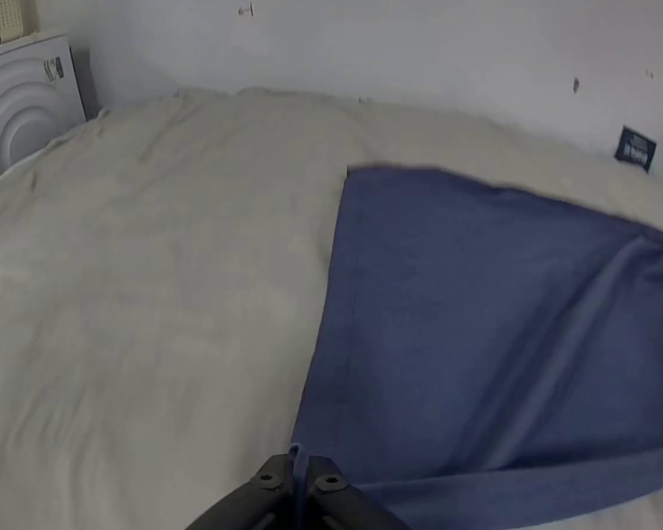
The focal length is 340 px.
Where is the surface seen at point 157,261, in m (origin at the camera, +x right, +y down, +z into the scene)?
(-0.157, -0.006, 0.278)

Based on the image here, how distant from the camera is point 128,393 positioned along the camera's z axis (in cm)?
18.1

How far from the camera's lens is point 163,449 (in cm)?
15.7

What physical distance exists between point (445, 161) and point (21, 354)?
558 millimetres

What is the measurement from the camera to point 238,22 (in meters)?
0.74

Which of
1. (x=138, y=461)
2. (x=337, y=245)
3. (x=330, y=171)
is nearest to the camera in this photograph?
(x=138, y=461)

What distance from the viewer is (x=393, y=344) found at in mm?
214

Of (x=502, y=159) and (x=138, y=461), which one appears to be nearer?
(x=138, y=461)

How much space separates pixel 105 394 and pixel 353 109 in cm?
70.1

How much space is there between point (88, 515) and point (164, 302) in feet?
0.54

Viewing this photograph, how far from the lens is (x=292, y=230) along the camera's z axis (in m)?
0.31

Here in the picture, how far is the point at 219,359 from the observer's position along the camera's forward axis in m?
0.21

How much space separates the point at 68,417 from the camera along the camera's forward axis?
161mm

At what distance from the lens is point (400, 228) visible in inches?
11.43

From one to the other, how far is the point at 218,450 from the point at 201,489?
0.97 inches

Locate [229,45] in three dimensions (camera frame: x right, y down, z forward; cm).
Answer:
(-26.2, -61.7, 77.7)

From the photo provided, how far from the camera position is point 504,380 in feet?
0.66

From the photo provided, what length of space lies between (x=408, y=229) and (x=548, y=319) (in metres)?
0.14

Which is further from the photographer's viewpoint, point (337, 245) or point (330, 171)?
point (330, 171)

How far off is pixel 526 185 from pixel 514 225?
186mm

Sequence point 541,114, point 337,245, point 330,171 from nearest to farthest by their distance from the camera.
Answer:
point 337,245
point 330,171
point 541,114

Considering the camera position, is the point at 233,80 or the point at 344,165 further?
the point at 233,80

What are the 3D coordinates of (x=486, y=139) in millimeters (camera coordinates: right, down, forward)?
(303, -251, 592)
